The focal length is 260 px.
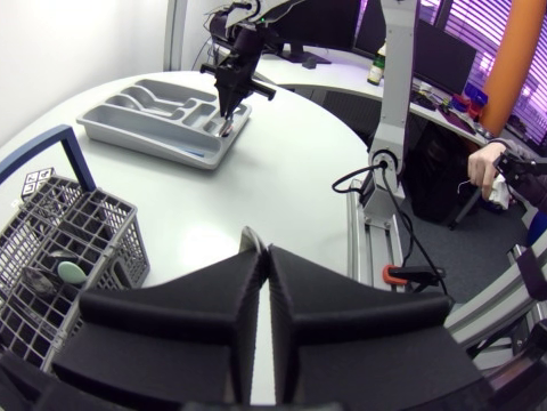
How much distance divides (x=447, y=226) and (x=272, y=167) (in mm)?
1804

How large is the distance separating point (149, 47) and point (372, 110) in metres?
1.741

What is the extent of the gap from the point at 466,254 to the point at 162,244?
6.609ft

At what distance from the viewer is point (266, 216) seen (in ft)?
1.421

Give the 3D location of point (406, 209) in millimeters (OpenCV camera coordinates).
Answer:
(983, 43, 1738)

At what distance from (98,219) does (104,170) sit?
0.275 m

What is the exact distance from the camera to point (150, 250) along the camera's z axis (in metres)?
0.339

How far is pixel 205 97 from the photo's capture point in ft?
2.102

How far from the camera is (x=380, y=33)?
128.7 centimetres

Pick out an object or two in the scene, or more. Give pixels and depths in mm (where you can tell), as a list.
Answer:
- thin metal utensil [252, 239]
- basket [47, 246]: 179 mm

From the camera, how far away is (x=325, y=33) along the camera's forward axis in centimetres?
120.1

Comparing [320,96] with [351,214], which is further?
[320,96]

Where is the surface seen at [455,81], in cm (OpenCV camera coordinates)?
(130.0, -83.6, 133.5)

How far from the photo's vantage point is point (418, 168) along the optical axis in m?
1.805

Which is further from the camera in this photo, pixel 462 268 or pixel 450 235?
pixel 450 235

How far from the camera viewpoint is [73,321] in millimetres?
148

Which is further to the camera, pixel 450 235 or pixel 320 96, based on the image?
pixel 320 96

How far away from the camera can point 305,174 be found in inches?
21.22
